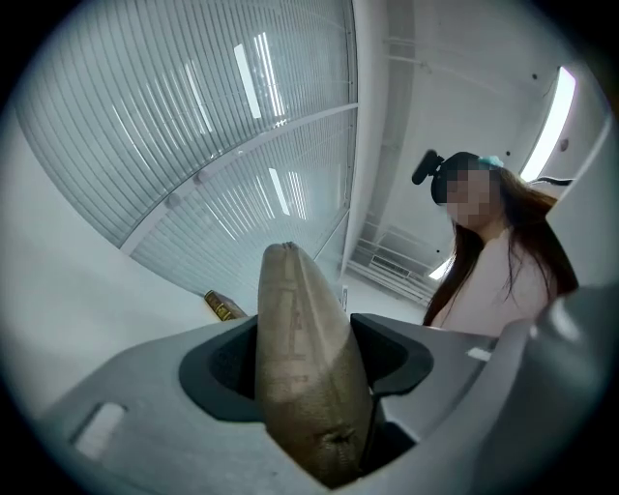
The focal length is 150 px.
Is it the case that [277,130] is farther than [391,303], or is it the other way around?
[391,303]

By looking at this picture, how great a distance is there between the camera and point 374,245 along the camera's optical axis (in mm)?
3502

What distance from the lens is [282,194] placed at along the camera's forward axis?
689 millimetres

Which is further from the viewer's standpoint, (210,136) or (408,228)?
(408,228)

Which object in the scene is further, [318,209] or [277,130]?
[318,209]

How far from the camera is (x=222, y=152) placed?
14.23 inches

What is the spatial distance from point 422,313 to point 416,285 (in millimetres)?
930

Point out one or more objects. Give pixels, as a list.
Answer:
- case (295, 299)

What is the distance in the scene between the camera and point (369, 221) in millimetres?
3172

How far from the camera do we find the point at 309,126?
61.9 centimetres

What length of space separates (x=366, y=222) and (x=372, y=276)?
1358 millimetres

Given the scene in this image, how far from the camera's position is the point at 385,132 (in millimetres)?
1662

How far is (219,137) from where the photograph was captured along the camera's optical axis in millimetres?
332

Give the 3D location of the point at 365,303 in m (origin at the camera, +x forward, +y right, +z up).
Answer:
(3.430, 1.423, -1.485)

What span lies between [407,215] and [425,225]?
0.405 metres

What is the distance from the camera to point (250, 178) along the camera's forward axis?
0.497 metres

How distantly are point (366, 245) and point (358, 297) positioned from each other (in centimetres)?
138.5

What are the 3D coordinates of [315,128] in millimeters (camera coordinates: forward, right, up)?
(669, 37, 632)
